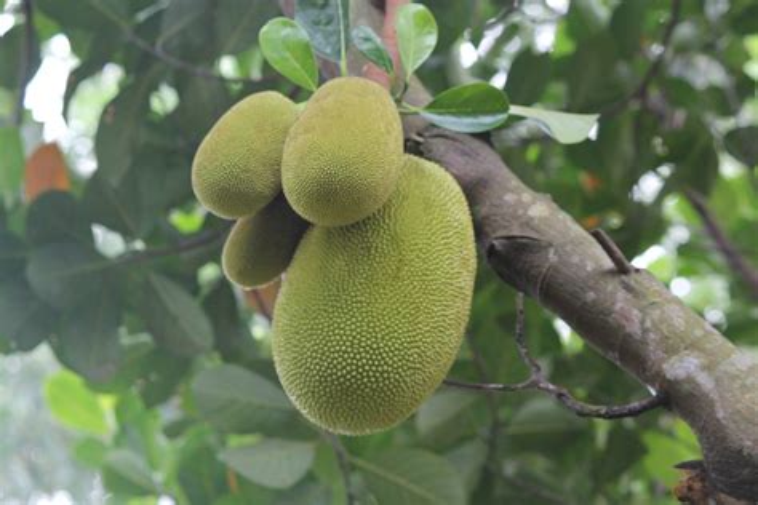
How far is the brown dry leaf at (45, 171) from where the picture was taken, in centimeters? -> 269.7
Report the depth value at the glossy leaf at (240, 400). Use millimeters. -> 2400
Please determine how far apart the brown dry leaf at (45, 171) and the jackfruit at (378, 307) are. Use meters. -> 1.124
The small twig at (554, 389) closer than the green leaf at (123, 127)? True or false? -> True
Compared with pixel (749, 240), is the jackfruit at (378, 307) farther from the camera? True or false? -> False
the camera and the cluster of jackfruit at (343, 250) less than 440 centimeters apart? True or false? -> True
